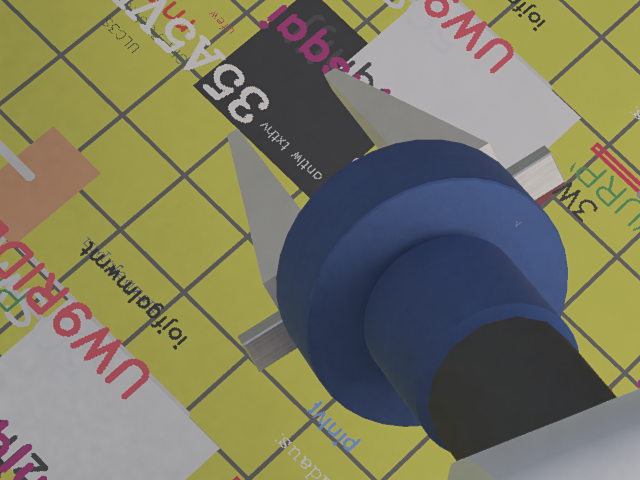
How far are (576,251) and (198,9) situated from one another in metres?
0.18

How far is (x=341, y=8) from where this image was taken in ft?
3.43

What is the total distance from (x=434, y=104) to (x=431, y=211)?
1.002ft

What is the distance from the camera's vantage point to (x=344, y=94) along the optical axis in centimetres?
84.8

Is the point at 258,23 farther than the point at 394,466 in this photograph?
Yes

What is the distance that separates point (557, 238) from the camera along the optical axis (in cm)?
75.4

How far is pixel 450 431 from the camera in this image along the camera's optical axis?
691mm

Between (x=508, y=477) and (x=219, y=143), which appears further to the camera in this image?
(x=219, y=143)

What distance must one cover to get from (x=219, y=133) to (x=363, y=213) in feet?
0.96

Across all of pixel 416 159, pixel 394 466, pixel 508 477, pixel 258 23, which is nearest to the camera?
pixel 508 477

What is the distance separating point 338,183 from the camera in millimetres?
746

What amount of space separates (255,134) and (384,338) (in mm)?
302

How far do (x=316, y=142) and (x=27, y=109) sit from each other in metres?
0.12

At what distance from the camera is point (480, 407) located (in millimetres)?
678

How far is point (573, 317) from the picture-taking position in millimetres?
1007

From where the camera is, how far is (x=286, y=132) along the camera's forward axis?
101.9 centimetres

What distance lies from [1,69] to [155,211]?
0.282ft

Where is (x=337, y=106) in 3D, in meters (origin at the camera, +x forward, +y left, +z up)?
(1.028, -0.007, 0.055)

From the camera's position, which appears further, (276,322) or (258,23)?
(258,23)

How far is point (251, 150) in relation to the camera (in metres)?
0.85

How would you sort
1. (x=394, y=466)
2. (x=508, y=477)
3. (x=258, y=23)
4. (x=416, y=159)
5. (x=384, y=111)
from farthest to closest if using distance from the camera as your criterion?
(x=258, y=23)
(x=394, y=466)
(x=384, y=111)
(x=416, y=159)
(x=508, y=477)

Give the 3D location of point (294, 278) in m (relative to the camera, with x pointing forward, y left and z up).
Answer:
(0.745, 0.008, -0.011)

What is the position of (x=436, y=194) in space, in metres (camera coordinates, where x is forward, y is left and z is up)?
(0.732, -0.034, 0.013)
